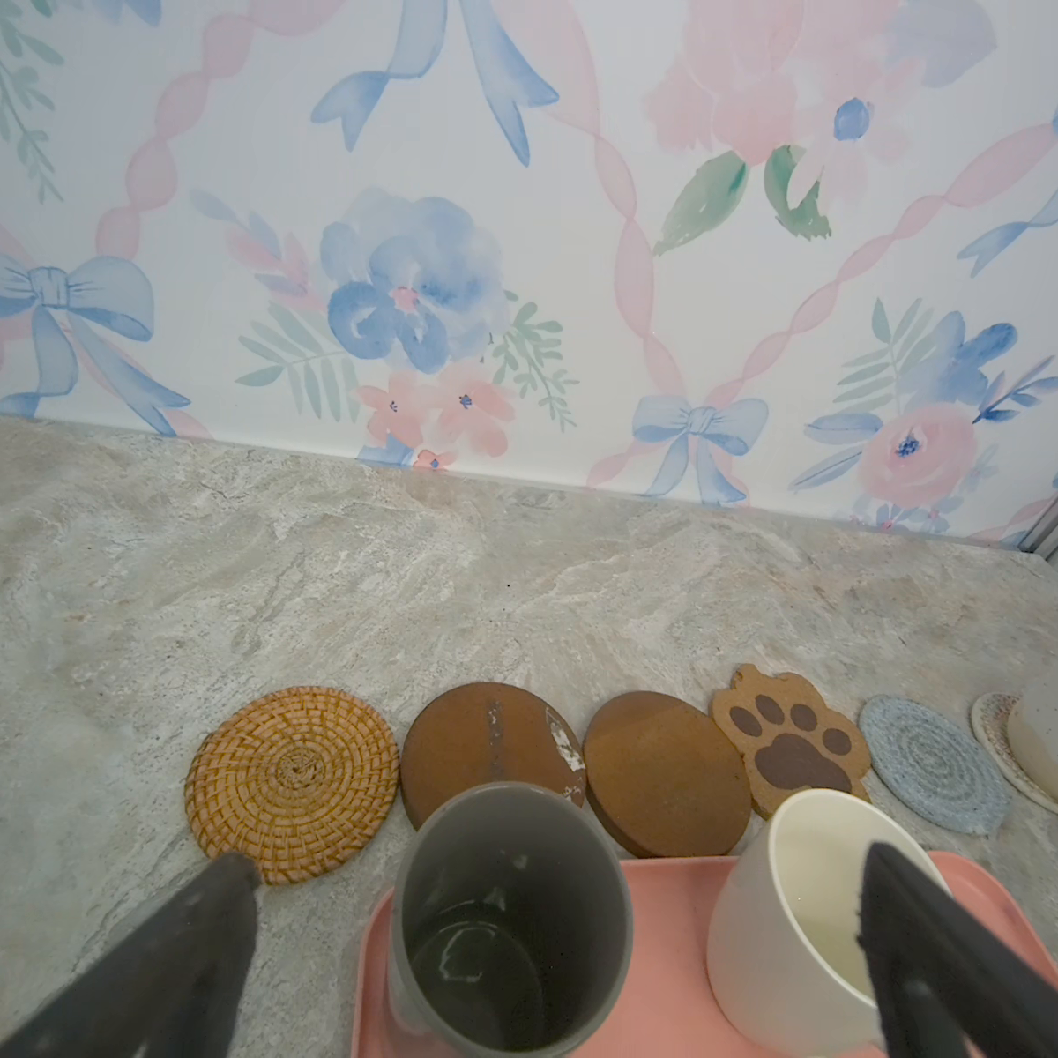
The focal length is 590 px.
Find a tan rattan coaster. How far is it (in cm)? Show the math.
Position in the image: (293, 773)
Edge pixels: (236, 713), (350, 856)
Apparent size = sqrt((350 - 236)^2 + (856 - 713)^2) = 183 px
Real size ≈ 10.3 cm
Depth = focal length * real size / apparent size = 590 * 10.3 / 183 = 33.2 cm
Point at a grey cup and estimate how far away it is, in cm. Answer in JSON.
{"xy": [510, 920], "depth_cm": 28.2}
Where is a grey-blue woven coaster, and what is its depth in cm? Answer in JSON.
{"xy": [934, 765], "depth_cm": 43.4}
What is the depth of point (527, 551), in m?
0.513
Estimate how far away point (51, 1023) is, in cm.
6.3
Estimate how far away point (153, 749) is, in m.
0.322
